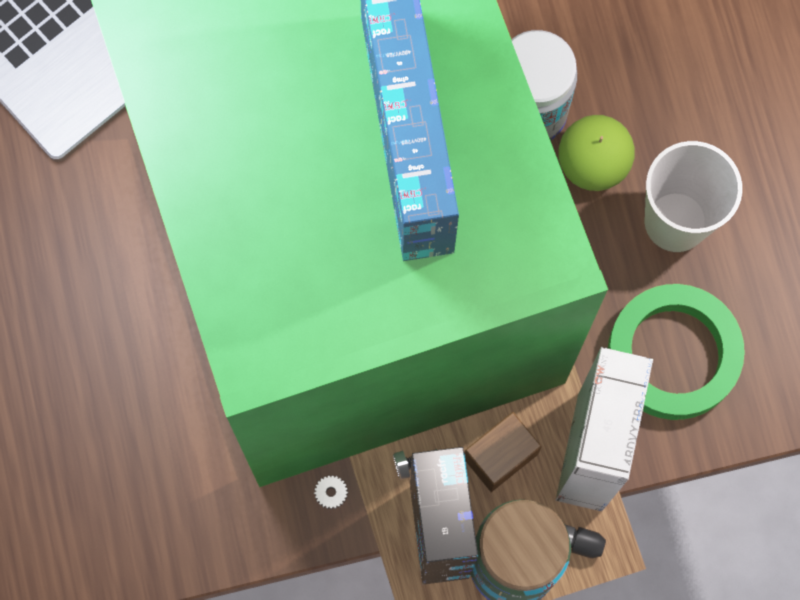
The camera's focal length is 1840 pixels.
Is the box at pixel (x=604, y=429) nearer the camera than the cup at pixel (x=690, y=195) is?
Yes.
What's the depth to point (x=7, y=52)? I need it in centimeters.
About 160 centimeters.
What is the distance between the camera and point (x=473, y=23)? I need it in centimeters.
About 128 centimeters.
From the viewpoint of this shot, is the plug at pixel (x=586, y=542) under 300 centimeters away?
Yes.
